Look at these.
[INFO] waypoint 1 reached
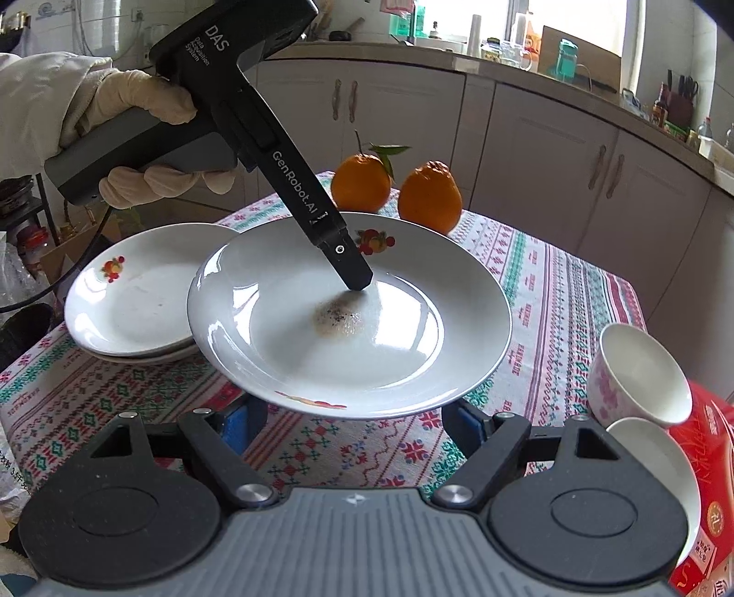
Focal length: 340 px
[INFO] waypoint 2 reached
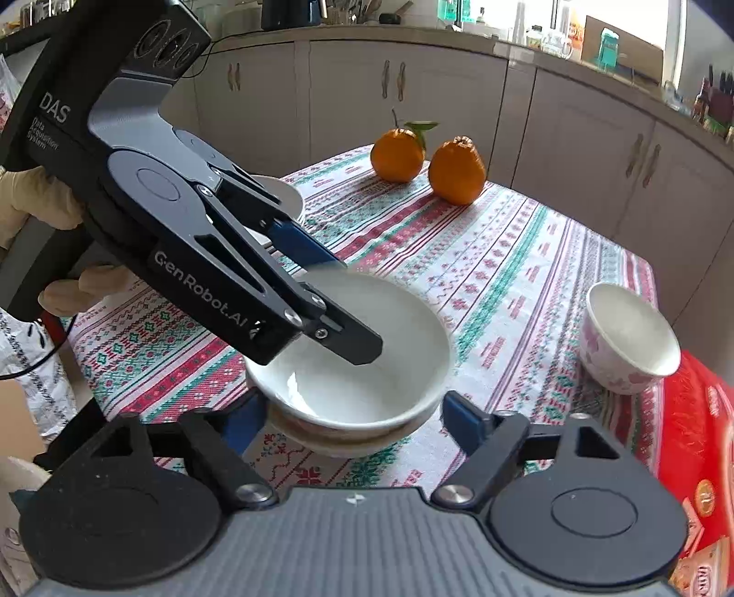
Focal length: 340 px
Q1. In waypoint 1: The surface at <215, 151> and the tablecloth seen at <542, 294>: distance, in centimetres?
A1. 35.1 cm.

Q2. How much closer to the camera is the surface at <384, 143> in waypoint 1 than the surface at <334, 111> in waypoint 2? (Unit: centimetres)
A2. 15.5 cm.

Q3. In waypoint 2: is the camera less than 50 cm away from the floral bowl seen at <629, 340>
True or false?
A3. True.

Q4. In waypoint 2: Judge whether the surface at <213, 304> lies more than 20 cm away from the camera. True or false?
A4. False.

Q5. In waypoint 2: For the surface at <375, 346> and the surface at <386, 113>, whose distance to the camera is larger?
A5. The surface at <386, 113>.

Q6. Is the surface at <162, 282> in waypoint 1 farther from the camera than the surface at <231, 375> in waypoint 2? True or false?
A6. True.

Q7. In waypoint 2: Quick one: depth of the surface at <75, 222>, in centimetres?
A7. 9.2 cm.

